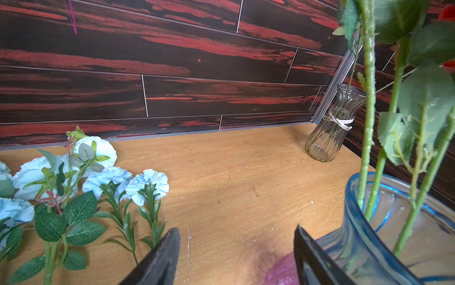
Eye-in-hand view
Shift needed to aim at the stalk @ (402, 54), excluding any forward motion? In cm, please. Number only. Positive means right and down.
[13.2, -9.1]

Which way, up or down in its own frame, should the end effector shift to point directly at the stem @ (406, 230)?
down

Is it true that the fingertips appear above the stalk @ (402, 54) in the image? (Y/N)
N.

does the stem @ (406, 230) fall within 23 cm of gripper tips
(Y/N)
Y.

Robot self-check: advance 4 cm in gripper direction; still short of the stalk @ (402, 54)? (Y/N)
Y.

